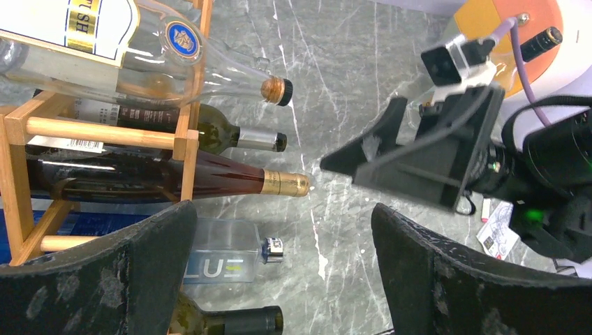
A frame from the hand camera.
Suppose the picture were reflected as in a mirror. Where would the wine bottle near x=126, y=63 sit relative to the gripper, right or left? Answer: Right.
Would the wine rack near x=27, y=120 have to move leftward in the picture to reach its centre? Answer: No.
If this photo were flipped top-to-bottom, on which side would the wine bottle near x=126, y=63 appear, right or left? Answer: Left.
